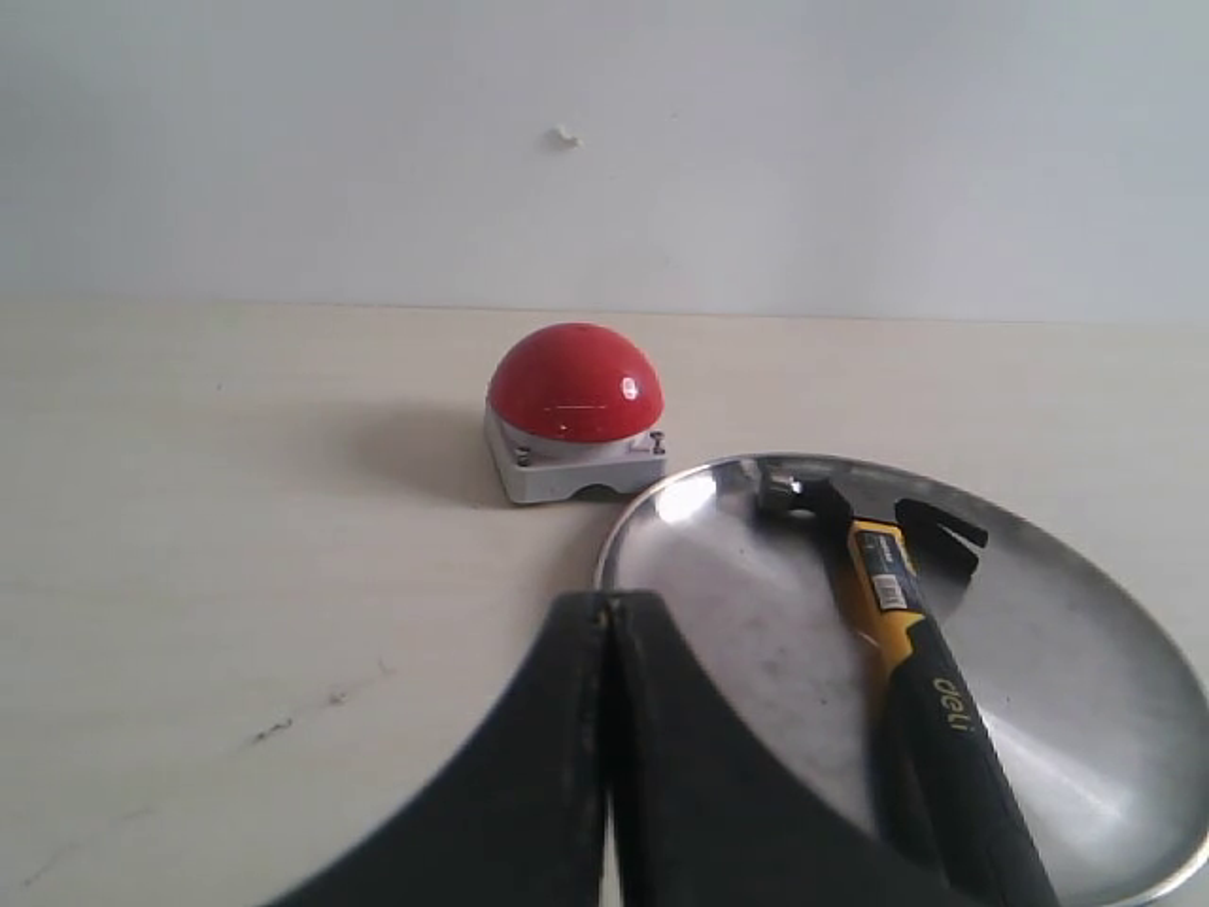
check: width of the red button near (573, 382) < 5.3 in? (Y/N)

Y

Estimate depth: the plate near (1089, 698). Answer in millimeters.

394 mm

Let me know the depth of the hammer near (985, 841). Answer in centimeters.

28.8 cm

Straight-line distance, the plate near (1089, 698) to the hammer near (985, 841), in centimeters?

13.7 cm

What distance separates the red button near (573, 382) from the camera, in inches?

18.2 in

